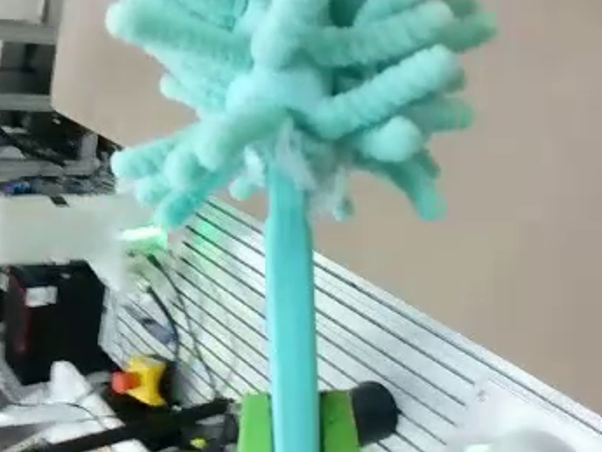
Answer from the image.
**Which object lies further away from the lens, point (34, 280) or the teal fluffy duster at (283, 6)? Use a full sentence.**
Of point (34, 280) and the teal fluffy duster at (283, 6), the one sitting further away is point (34, 280).

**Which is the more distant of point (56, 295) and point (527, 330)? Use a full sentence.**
Of point (56, 295) and point (527, 330), the one with the larger depth is point (56, 295).

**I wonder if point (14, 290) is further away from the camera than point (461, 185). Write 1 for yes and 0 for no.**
1

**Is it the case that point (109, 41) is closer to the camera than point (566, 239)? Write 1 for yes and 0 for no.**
0

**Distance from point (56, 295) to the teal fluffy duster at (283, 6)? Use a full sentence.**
The straight-line distance between the teal fluffy duster at (283, 6) and point (56, 295) is 96.9 inches.

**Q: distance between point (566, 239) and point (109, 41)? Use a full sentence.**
The estimated distance from point (109, 41) to point (566, 239) is 30.6 inches.

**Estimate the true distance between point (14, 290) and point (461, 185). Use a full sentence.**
Taking depth into account, point (14, 290) and point (461, 185) are 87.2 inches apart.

